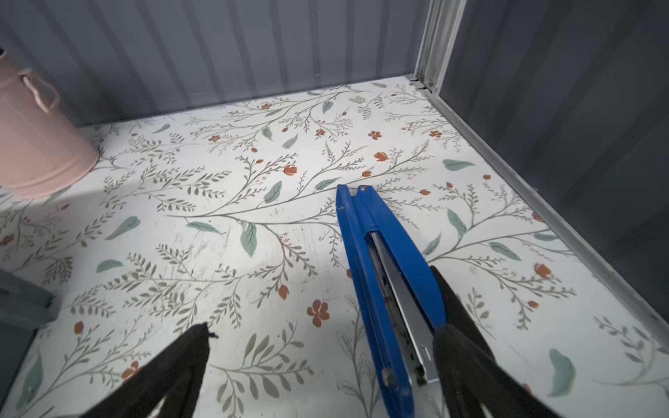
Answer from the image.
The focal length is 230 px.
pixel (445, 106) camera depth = 0.341 m
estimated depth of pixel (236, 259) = 0.203 m
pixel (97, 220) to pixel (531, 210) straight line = 0.425 m
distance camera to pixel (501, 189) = 0.237 m
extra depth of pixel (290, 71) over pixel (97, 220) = 0.179 m
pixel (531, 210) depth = 0.219 m
